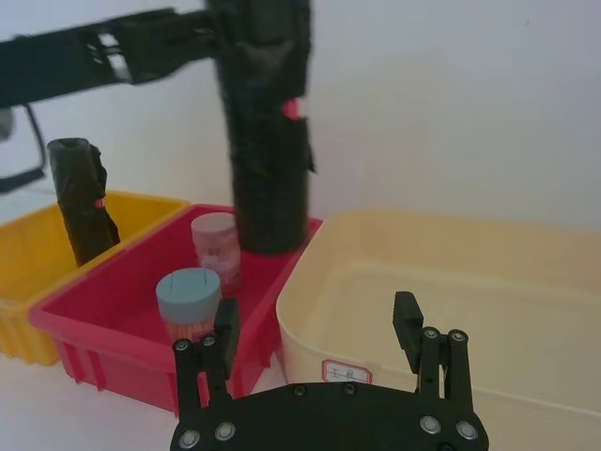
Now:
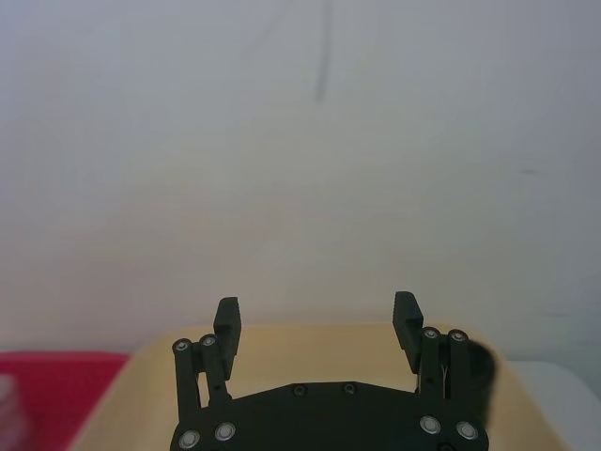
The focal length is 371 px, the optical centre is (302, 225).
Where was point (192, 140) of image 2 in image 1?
[396, 32]
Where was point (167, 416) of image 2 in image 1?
[340, 280]
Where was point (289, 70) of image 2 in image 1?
out of view
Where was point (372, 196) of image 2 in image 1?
[571, 100]
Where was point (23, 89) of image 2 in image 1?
out of view
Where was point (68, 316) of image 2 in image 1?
hidden
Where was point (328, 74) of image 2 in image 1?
out of view
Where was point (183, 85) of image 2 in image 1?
out of view
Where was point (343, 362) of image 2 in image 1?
[507, 264]
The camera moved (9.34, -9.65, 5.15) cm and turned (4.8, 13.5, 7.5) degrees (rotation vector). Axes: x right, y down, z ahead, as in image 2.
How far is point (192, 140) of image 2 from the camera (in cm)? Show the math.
In image 1: (396, 32)
Lens distortion: small
Without the rotation = (396, 32) rotated by (-4.8, -13.5, -7.5) degrees = (283, 69)
Parallax in x = 283 − 192 = 91 px
Pixels from centre = 283 − 302 = -19 px
Depth = (focal length × move right − pixels from centre × move ahead) / parallax = (371 × 9.34 − (-19) × 5.15) / 91 = (3465.14 − (-97.85)) / 91 = 3562.99 / 91 = 39.2 cm
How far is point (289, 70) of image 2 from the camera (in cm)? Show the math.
In image 1: out of view, so can't triangulate
Depth by eye ≈ 34.7 cm
